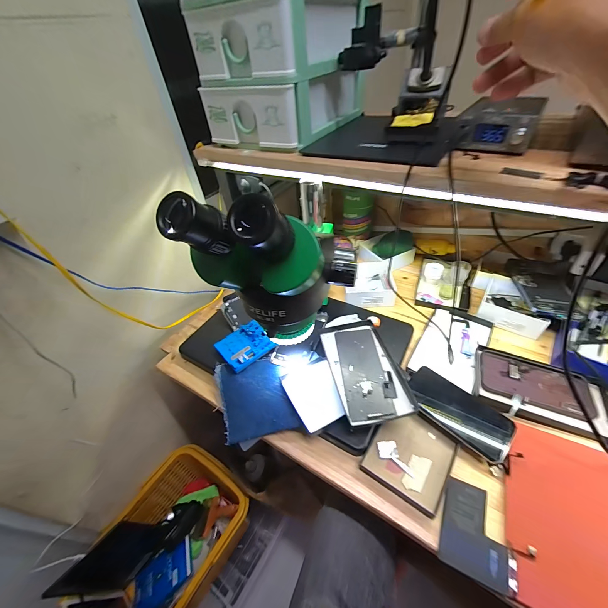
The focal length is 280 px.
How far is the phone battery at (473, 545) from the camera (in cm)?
32.0
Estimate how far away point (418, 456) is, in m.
0.383
